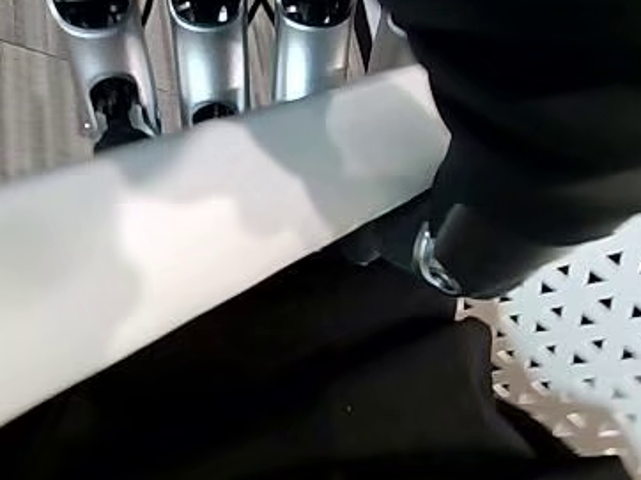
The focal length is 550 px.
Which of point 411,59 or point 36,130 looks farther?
point 36,130

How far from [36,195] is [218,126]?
0.035m

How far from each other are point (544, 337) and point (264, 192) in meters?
0.171

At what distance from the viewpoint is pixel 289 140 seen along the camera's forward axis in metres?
0.108

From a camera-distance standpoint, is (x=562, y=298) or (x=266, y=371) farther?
(x=562, y=298)

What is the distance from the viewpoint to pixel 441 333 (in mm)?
183

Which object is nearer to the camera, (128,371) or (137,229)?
(137,229)

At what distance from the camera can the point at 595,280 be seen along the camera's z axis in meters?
0.210

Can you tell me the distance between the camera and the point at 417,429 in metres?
0.171

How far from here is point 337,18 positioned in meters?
0.108

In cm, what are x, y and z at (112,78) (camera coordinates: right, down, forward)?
(-4.6, -3.5, 11.7)

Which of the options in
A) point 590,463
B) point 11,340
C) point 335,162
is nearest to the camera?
point 11,340

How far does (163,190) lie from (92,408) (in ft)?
0.210

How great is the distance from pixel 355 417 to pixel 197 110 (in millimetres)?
95

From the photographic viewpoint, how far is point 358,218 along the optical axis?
117mm

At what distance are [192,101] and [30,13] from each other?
0.813 m

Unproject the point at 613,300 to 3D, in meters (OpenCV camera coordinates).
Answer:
(0.104, 0.021, 0.208)

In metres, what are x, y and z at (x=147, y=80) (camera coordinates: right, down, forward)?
(-0.040, -0.037, 0.125)

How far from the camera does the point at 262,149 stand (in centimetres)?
10.4

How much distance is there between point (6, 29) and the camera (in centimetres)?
74.7

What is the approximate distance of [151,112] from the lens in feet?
0.409

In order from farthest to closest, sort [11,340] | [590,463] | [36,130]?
1. [36,130]
2. [590,463]
3. [11,340]
